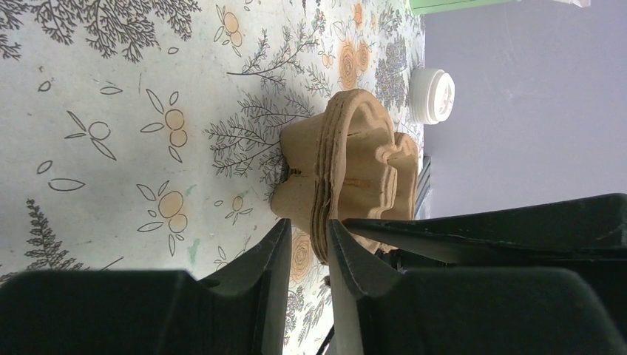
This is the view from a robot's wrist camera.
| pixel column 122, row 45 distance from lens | 0.114m |
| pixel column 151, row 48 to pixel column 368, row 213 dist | 0.143m |
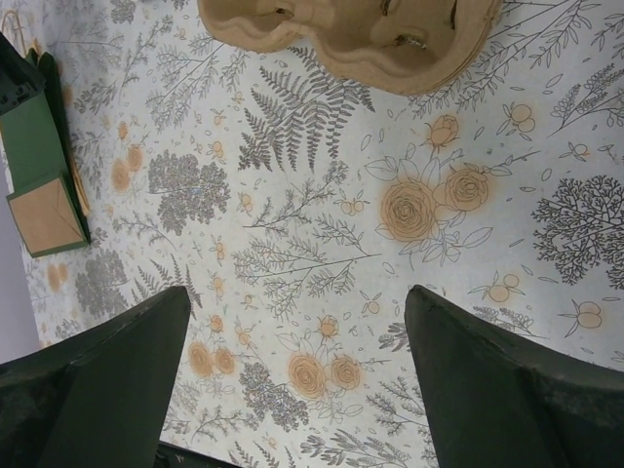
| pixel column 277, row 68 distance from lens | 0.341m |
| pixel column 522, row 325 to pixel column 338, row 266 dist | 0.132m |
